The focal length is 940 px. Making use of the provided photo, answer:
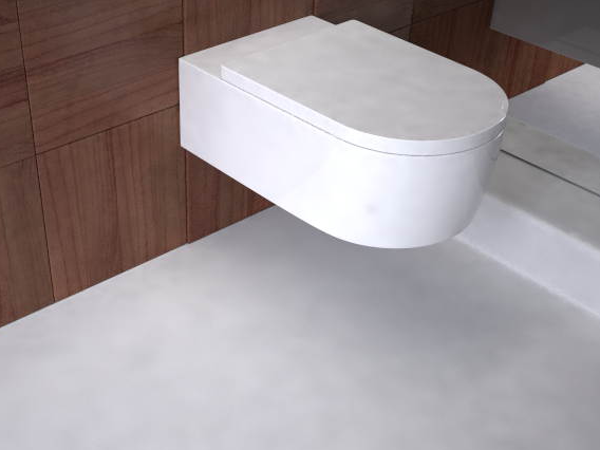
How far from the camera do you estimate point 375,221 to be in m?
1.49

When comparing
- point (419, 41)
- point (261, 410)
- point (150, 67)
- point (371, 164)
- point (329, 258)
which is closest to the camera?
point (371, 164)

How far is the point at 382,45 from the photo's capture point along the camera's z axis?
169 cm

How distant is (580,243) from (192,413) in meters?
0.78

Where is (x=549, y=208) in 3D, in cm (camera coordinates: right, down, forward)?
(48, -3, 186)

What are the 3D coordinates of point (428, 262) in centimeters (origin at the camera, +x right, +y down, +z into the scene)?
(26, 8, 191)

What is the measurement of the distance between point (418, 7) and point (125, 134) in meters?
0.75

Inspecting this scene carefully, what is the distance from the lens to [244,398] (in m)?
1.55

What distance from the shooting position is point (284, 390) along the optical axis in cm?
157

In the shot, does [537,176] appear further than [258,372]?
Yes

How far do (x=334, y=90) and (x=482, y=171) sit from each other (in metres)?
0.27

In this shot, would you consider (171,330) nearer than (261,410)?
No

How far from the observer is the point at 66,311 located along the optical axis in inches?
67.4

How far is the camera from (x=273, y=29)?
181 centimetres

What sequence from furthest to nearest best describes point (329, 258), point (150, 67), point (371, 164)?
point (329, 258) > point (150, 67) > point (371, 164)

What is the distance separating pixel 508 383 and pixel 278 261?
0.52 metres

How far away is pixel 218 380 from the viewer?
1.58 meters

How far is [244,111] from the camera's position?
1590mm

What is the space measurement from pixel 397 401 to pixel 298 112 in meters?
0.50

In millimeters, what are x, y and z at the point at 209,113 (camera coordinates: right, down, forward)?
(-161, -197, 1667)

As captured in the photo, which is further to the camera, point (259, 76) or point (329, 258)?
point (329, 258)

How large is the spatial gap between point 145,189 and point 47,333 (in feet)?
1.08

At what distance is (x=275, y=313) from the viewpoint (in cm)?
174
